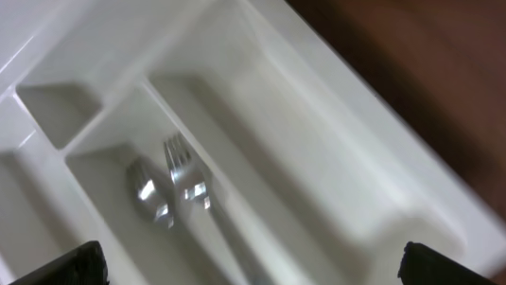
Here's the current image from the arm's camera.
Query: How far apart sideways are the gripper tips and the fork, and in what direction? Use inches. Answer in JSON. Count left as positive.
Result: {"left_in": 2.3}
Query: What's the distance to the fork from the camera position? Use inches. Answer in JSON.
Result: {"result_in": 11.1}
